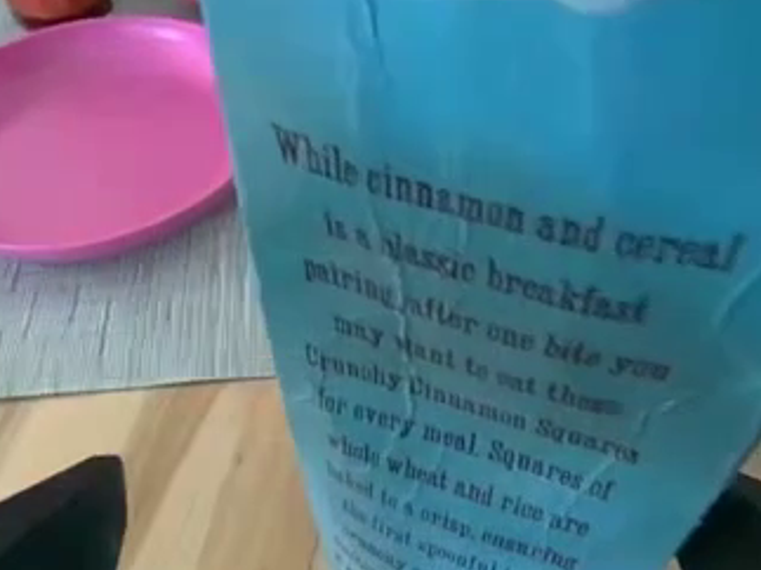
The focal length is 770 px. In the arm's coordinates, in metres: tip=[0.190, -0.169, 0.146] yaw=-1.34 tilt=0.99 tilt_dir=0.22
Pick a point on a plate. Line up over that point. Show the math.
Plate: at (64, 147)
Spot straight below the gripper: (399, 489)
Offset right in the image ≈ -0.153 m
Offset up in the image ≈ 0.286 m
Image right, in the arm's axes = (cos(yaw), sin(yaw)) = (cos(-1.34), sin(-1.34)) = (0.229, -0.973)
Image up, in the arm's axes = (-sin(yaw), cos(yaw)) = (0.973, 0.229)
Move = offset right × image right + offset up × image up = -0.153 × (0.229, -0.973) + 0.286 × (0.973, 0.229) = (0.243, 0.214) m
New position = tip + move = (0.190, -0.169) + (0.243, 0.214) = (0.433, 0.045) m
Length of the move = √(0.243² + 0.214²) = 0.324 m
Lined up already (within 0.02 m)? 0.324 ≥ 0.02, so no
